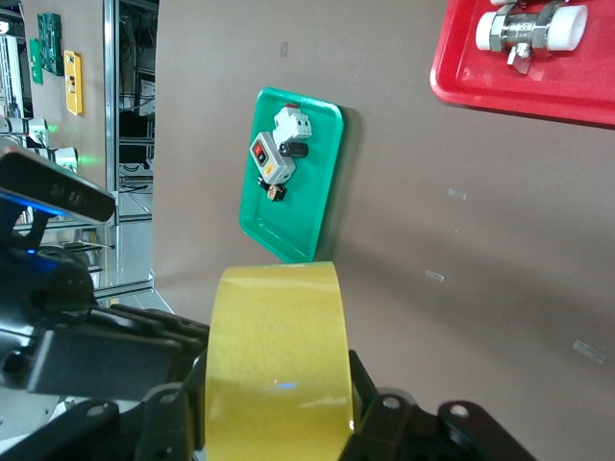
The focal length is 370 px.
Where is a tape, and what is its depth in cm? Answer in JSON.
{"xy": [279, 384], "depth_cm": 11.9}
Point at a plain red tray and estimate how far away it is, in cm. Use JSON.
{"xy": [569, 85], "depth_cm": 41.3}
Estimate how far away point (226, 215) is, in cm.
101.0
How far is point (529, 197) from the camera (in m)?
0.457
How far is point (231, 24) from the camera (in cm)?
89.9
